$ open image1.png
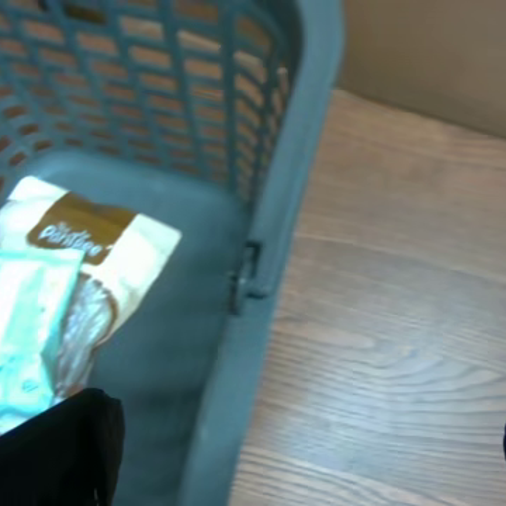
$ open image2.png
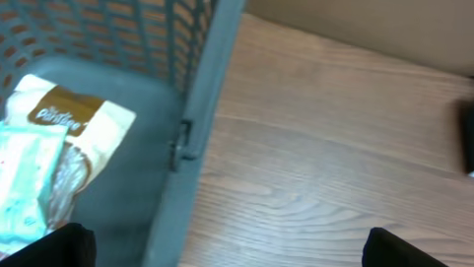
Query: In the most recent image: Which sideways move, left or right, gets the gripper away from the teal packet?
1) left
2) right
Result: 2
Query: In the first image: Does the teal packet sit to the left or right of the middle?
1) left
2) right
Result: 1
